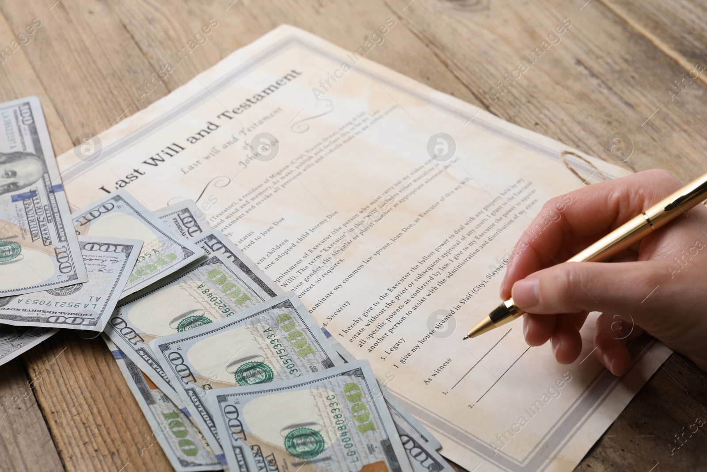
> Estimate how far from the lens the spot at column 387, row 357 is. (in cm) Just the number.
28.3
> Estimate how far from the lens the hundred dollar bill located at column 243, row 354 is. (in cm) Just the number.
28.2
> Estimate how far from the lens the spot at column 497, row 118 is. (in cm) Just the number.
37.6
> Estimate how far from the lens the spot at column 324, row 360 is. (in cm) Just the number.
28.2
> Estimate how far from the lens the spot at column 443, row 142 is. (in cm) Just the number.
36.6
